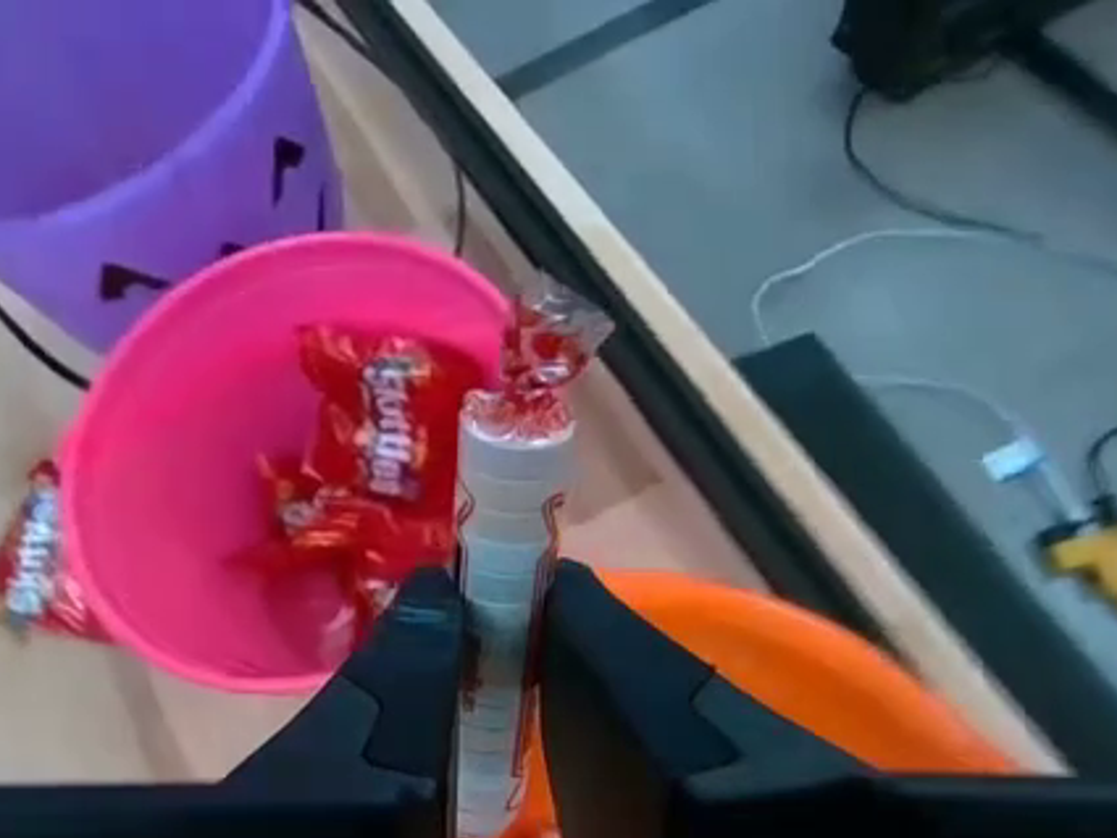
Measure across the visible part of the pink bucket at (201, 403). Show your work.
Real span ≈ 14.3 cm
Edges: (144, 655), (371, 234)
Span in the image = √((371 - 144)² + (655 - 234)²) = 478 px
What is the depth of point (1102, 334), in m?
1.16
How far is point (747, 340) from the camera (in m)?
1.26
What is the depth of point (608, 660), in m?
0.08
